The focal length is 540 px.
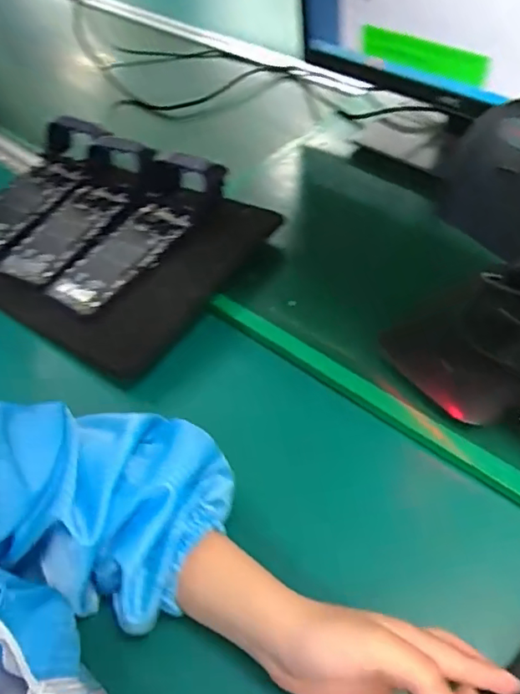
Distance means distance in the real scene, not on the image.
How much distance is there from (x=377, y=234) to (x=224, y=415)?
0.830ft

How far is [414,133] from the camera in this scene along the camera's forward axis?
2.301 ft

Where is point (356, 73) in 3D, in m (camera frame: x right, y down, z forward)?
(0.118, -0.334, 0.662)

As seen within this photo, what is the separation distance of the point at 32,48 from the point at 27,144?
405 mm

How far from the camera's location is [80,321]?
508 mm

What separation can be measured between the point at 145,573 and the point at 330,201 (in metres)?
0.452

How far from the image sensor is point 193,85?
86.1 centimetres

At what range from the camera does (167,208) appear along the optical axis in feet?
1.908

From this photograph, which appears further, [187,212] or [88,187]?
[88,187]

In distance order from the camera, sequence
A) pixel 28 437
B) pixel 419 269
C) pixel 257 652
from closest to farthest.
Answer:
pixel 257 652
pixel 28 437
pixel 419 269

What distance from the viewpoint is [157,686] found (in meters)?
0.351

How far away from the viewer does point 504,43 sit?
53.1cm

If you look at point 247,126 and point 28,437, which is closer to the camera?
point 28,437

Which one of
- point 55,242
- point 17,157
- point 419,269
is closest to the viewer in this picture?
point 419,269

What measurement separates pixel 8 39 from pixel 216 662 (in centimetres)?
117.0

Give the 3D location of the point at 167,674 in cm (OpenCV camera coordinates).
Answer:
(-6.0, 21.4, 35.3)

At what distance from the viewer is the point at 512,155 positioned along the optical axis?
0.291 m

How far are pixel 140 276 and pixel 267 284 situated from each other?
4.94 inches

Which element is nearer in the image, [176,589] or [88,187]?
[176,589]

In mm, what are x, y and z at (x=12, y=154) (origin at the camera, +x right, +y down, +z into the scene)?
(-338, -263, 739)

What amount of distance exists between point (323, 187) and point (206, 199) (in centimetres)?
14.2

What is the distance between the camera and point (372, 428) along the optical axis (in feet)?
1.644

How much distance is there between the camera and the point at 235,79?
83.4 centimetres
